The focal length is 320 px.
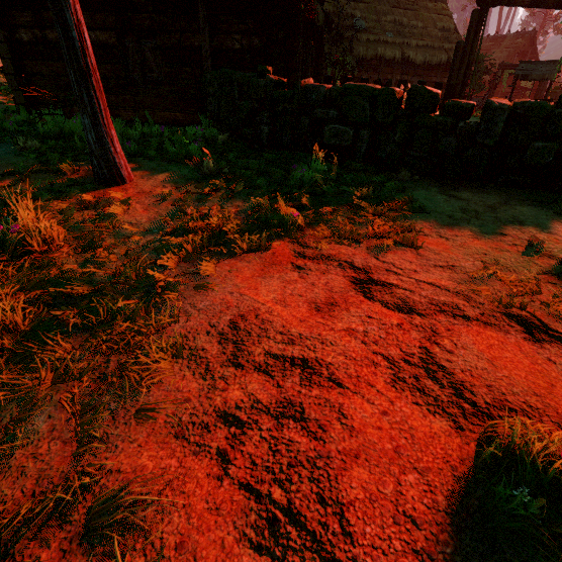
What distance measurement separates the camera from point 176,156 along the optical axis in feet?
17.0

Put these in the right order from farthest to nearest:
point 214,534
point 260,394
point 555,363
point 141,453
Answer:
point 555,363 > point 260,394 > point 141,453 > point 214,534

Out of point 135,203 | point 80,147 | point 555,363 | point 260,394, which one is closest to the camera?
point 260,394

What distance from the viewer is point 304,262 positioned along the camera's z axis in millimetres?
2635

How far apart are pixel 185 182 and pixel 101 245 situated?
6.08ft

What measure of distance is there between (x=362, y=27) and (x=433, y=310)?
23.5m

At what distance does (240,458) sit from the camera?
1.24 meters

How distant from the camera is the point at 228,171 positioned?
4589 millimetres

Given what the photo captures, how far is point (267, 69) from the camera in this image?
218 inches

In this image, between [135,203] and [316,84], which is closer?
[135,203]

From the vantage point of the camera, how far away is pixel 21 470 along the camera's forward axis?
123 cm

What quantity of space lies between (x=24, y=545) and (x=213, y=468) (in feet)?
1.91

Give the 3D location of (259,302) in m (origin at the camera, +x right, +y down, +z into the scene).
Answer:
(-0.14, 0.14, 2.13)

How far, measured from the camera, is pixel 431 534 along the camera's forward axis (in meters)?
1.02

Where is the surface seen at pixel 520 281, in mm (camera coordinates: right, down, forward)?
(1811, 4, 2353)

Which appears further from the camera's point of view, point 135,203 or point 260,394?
point 135,203

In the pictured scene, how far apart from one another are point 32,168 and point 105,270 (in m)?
3.01

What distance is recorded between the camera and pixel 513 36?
37.1m

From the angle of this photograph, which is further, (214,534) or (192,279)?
(192,279)

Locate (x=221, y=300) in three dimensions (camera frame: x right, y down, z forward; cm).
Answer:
(-38, 13, 215)

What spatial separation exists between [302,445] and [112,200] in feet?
11.7

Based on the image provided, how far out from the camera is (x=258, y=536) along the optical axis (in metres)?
1.02

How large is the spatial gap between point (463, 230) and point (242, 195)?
98.0 inches
